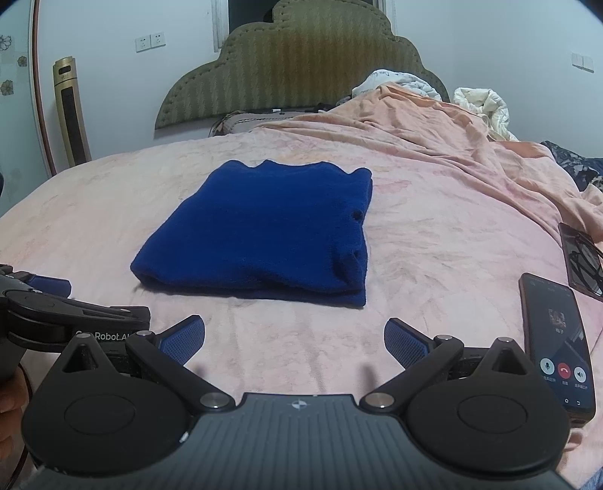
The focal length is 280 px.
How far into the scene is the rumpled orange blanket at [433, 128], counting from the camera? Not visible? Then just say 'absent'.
Its depth is about 0.634 meters.
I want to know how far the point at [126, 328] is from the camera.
0.148 meters or so.
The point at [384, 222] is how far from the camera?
The camera is 0.314 meters from the point at [384, 222].
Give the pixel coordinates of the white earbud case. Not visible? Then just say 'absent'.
absent
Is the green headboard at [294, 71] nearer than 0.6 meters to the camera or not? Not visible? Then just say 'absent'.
no
